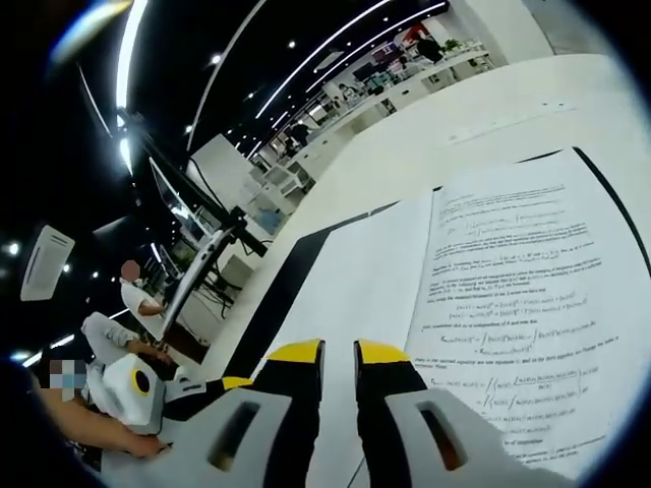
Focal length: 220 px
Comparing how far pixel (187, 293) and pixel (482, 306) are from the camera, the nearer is pixel (482, 306).
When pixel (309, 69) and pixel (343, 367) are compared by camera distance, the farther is pixel (309, 69).
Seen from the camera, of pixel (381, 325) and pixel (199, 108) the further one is pixel (199, 108).
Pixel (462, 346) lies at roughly 9.9 cm from the camera.
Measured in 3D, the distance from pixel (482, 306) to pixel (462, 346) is 2.8 cm.
